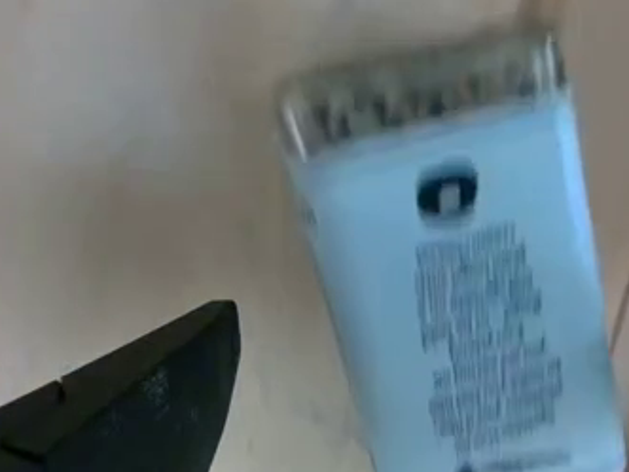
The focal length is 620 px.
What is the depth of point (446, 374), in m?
0.09
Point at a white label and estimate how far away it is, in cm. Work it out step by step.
Location: (459, 300)
Edge pixels: (344, 359), (600, 289)
Size in pixels = √((600 - 344)² + (359 - 289)²) = 265 px
Real size ≈ 4.1 cm
Depth = focal length · real size / size in pixels = 620 · 4.1 / 265 = 9.6 cm
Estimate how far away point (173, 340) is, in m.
0.09
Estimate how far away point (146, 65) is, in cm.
11.4
